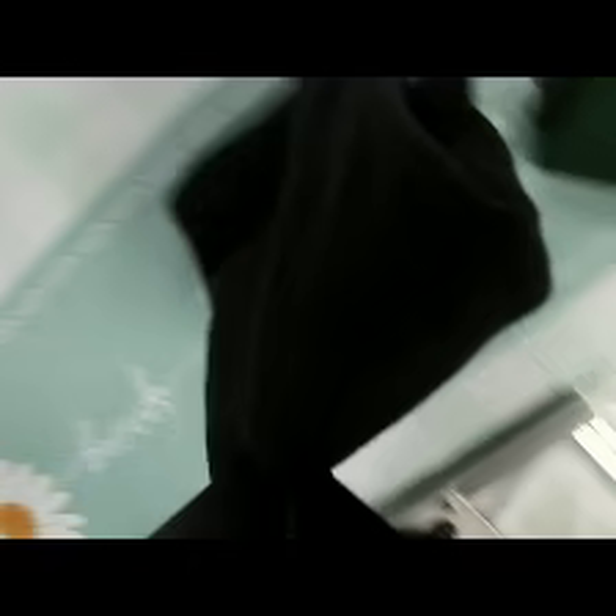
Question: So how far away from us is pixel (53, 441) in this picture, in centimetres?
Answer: Its depth is about 52.7 cm.

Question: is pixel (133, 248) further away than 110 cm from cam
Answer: no

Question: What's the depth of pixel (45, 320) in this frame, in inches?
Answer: I'd say 19.5 in.

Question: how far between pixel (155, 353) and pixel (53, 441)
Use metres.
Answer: Estimated: 0.126 m.

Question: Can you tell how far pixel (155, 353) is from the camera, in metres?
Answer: 0.485 m.

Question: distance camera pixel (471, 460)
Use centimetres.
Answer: The depth is 46.4 cm.

